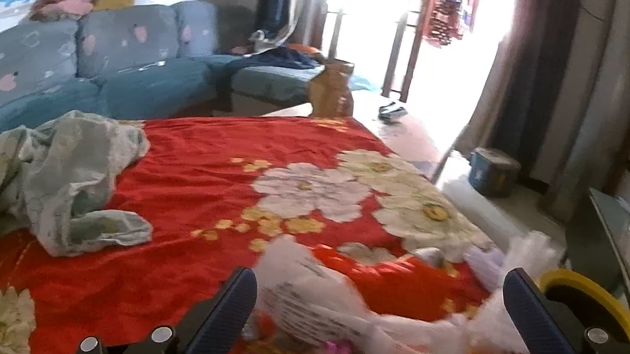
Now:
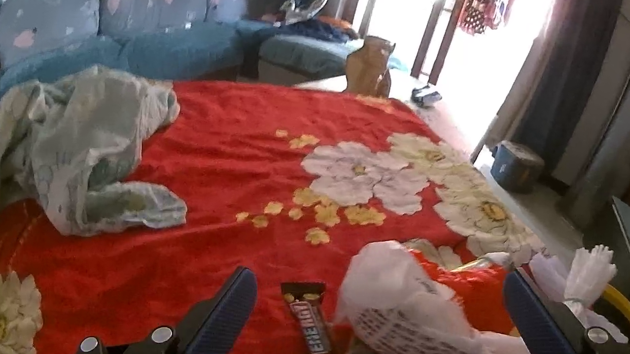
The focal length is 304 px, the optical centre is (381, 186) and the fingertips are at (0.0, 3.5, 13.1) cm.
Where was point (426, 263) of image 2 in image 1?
[337, 257]
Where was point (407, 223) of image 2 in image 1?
[345, 229]
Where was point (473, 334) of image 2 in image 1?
[370, 316]
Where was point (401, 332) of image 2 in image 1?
[291, 309]
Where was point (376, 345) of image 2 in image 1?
[281, 324]
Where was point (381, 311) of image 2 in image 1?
[273, 290]
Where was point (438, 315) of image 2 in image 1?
[330, 297]
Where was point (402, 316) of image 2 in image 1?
[296, 296]
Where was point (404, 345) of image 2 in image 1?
[299, 322]
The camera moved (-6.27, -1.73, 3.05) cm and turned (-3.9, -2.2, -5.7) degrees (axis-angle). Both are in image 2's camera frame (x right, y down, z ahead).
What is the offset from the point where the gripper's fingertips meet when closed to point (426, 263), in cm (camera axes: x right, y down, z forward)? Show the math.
Same point in image 1: (337, 257)
Lens distortion: small
Corrected for the turn = (337, 257) rotated by (3.9, 2.2, 5.7) degrees = (344, 231)
Shift in x = 344 - 426 = -82 px
Pixels from centre = 344 - 381 = -37 px
Depth = (focal length * move right - pixels from centre * move ahead) / shift = (304 * (-6.27) - (-37) * 3.05) / (-82) = (-1906.08 - (-112.85)) / (-82) = -1793.23 / (-82) = 21.9 cm
Right of the camera ~ 3.4 cm
Down from the camera ~ 5.7 cm
Offset = (right, down, depth) - fingertips = (3.4, 5.7, 21.9) - (0.0, 3.5, 13.1) = (3.4, 2.2, 8.8) cm
Would the fingertips close on that exact spot? no
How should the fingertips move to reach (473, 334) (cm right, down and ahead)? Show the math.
Same point in image 1: (370, 316)
Lens distortion: too large to triangulate
Estimated depth ~ 15.6 cm
Right of the camera ~ 5.4 cm
Down from the camera ~ 8.6 cm
Offset = (right, down, depth) - fingertips = (5.4, 8.6, 15.6) - (0.0, 3.5, 13.1) = (5.4, 5.1, 2.5) cm
Would the fingertips close on that exact spot? no
